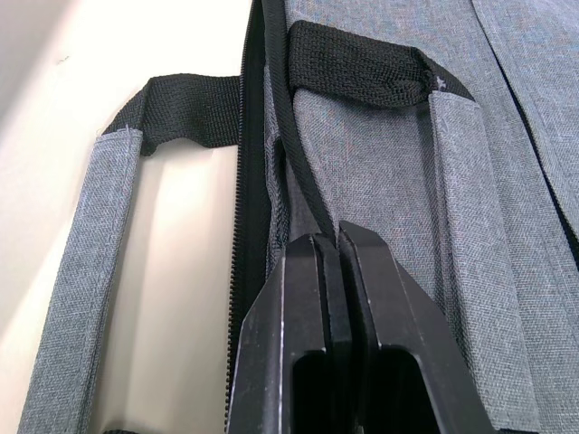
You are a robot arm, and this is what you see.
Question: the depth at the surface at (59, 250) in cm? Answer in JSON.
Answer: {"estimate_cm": 11.4}

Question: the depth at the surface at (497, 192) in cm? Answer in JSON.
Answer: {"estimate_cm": 10.5}

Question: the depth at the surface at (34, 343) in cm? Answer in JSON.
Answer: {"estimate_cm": 10.1}

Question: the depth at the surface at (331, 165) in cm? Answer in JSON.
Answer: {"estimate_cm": 10.8}

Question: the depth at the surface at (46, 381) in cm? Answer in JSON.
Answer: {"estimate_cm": 9.1}

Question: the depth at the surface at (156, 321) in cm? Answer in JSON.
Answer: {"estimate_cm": 10.7}

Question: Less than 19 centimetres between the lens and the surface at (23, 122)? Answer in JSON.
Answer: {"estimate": true}

